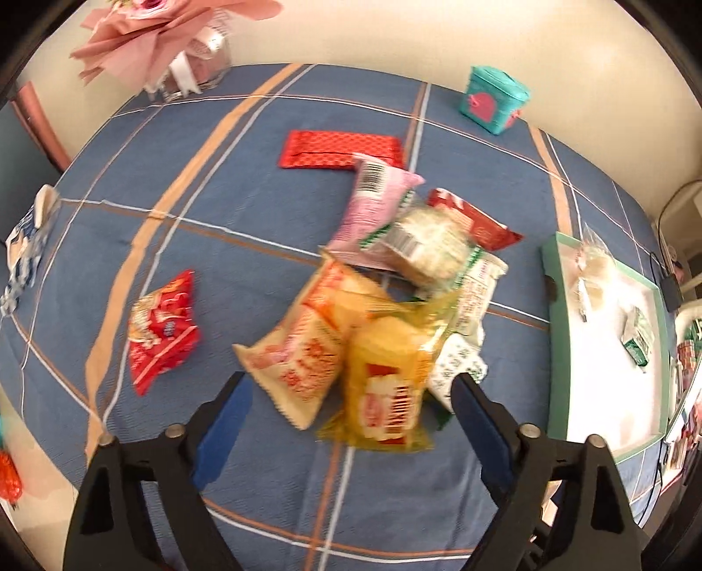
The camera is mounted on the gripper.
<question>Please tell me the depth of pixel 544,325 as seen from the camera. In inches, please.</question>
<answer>approximately 7.8 inches</answer>
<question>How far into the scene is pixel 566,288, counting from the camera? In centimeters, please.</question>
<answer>approximately 18.0 centimeters</answer>
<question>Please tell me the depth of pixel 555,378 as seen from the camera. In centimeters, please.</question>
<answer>approximately 17.5 centimeters</answer>
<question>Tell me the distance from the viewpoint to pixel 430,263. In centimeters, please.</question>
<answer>approximately 16.7 centimeters</answer>
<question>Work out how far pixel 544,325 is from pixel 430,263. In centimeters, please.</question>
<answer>approximately 13.9 centimeters</answer>
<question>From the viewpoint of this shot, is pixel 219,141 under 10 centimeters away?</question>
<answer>no</answer>
